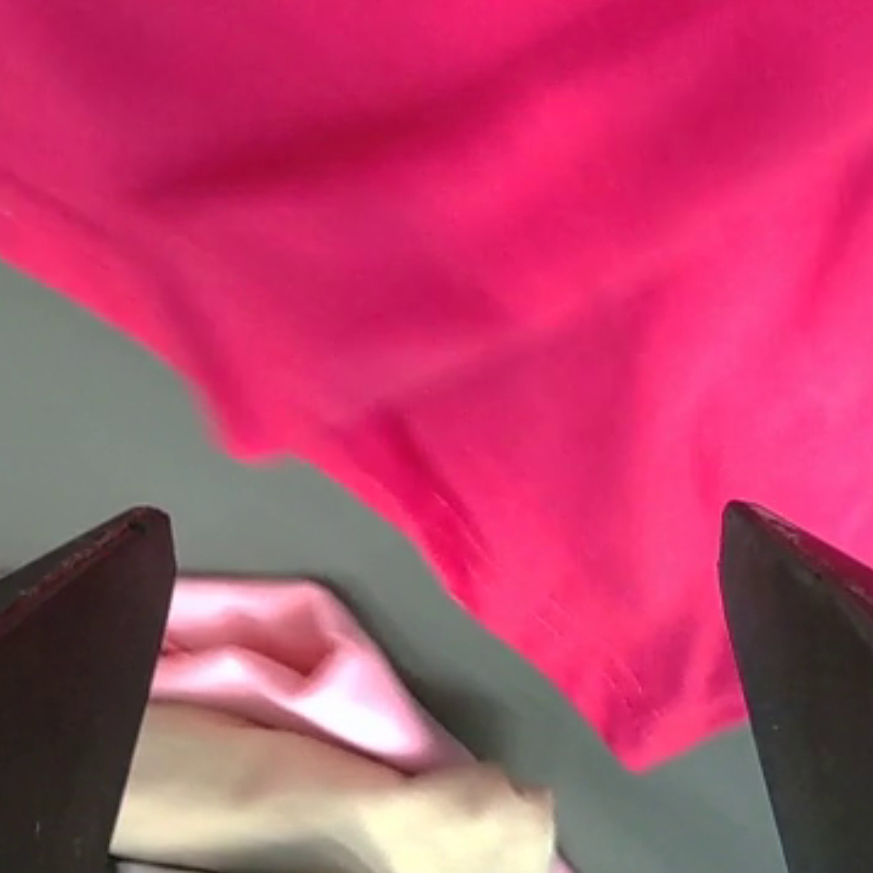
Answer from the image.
> Advancing 2 cm: do the gripper fingertips pass the pale pink cloth at pixel column 257, row 649?
No.
> The pale pink cloth at pixel column 257, row 649 stays where it is. Does the tan cloth at pixel column 230, row 796 need to move up or down in the image to get there?
Up.
> Is the pale pink cloth at pixel column 257, row 649 to the left or right of the gripper in the image?
Left.
> What lateral direction should the gripper take to approach the tan cloth at pixel column 230, row 796?
Left.
